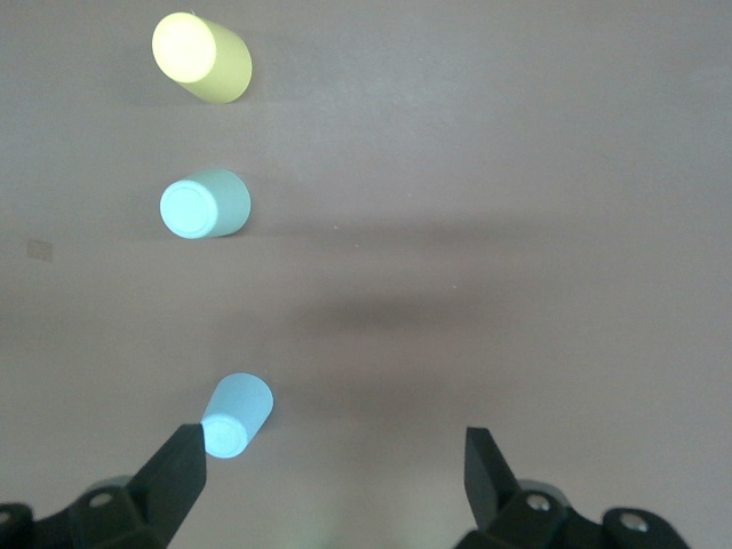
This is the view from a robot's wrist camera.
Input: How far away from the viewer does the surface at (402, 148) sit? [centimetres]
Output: 48.3 centimetres.
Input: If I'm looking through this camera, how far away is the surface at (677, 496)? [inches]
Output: 23.4 inches.
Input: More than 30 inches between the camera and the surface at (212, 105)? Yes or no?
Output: No.
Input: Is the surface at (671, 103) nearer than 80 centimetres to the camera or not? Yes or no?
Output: Yes.
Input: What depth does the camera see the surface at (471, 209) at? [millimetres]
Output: 499 millimetres.
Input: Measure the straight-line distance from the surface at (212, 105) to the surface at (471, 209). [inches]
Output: 12.1 inches.
